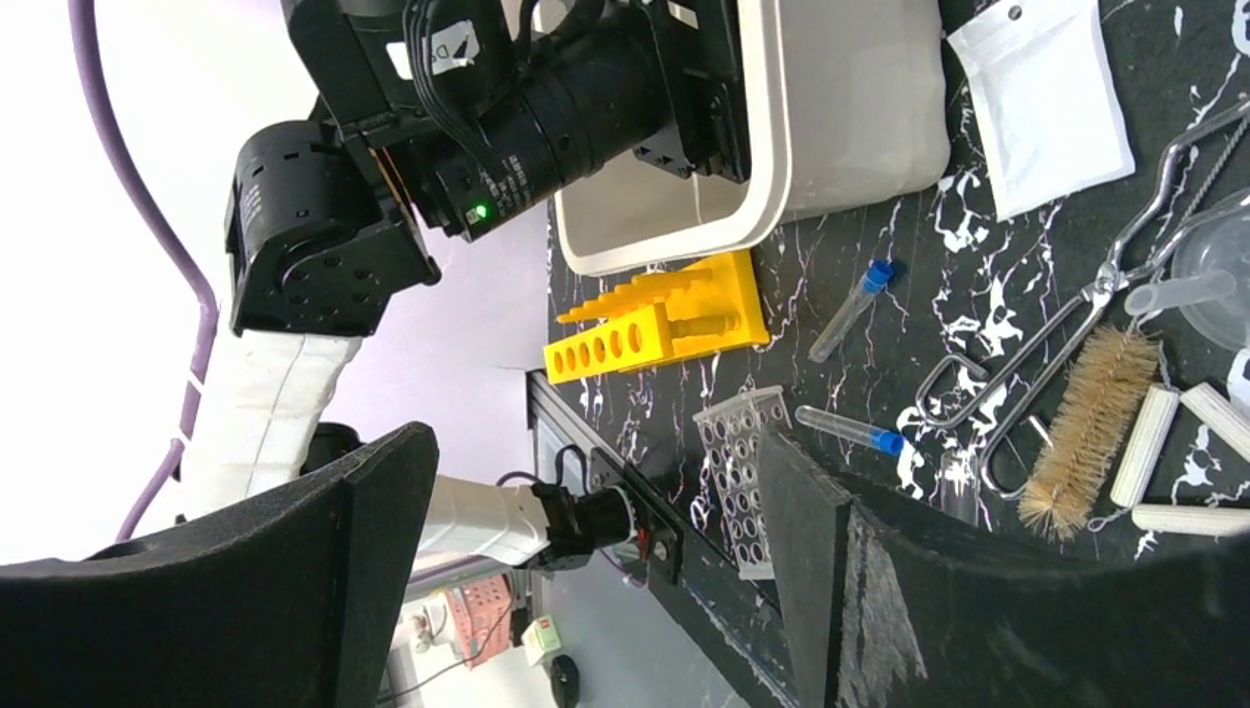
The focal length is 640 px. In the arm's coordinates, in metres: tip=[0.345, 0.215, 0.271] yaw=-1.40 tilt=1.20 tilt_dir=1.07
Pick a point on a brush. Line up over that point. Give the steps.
Brush: at (1113, 372)
Going straight down, the gripper lands at: (1138, 334)
Gap right in the picture ≈ -0.003 m
Gap up in the picture ≈ -0.017 m
Picture right, in the arm's axes = (cos(yaw), sin(yaw)) = (cos(-1.40), sin(-1.40)) = (0.170, -0.985)
Picture up, in the arm's axes = (-sin(yaw), cos(yaw)) = (0.985, 0.170)
Move = gap right × picture right + gap up × picture up = -0.003 × (0.170, -0.985) + (-0.017) × (0.985, 0.170) = (-0.017, 0.000) m
Goal = tip + move = (0.345, 0.215) + (-0.017, 0.000) = (0.328, 0.215) m
Length of the move = √((-0.017)² + 0.000²) = 0.017 m
Lined up already (within 0.02 m)? 0.017 < 0.02, so yes
